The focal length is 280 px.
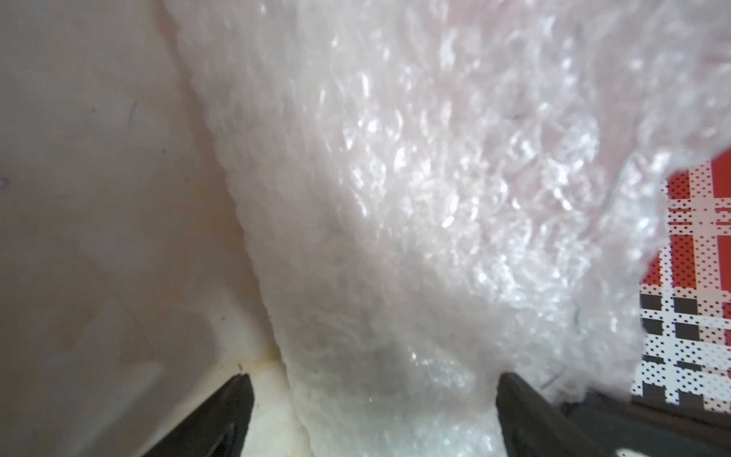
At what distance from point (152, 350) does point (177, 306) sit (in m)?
0.014

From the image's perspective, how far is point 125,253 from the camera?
0.274 ft

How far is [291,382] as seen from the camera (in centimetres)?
13.1

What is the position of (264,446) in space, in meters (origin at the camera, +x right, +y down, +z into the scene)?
(-0.044, 0.089, 0.122)

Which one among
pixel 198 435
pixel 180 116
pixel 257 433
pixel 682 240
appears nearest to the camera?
pixel 198 435

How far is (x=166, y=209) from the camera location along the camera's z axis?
0.092m

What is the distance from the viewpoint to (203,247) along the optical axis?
101 mm

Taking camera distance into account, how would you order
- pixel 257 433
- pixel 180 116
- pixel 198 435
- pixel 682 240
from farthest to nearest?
pixel 682 240 > pixel 257 433 > pixel 180 116 > pixel 198 435

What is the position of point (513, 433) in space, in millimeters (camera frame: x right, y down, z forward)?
(45, 58, 83)

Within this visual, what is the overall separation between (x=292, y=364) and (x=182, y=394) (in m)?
0.043

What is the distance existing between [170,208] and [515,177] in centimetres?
10.5

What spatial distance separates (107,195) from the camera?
0.080 meters

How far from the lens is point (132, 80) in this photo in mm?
84

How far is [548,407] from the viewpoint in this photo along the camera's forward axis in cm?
7.4

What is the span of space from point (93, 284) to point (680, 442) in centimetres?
17.0

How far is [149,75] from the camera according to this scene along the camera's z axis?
87 mm

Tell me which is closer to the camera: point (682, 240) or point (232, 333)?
point (232, 333)

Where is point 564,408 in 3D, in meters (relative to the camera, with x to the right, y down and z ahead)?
(0.066, 0.056, 0.091)

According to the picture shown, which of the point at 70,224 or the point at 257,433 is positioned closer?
the point at 70,224

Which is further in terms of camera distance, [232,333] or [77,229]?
[232,333]

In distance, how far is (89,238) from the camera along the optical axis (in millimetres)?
78

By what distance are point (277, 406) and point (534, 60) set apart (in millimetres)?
151

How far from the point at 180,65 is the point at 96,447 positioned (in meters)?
0.108
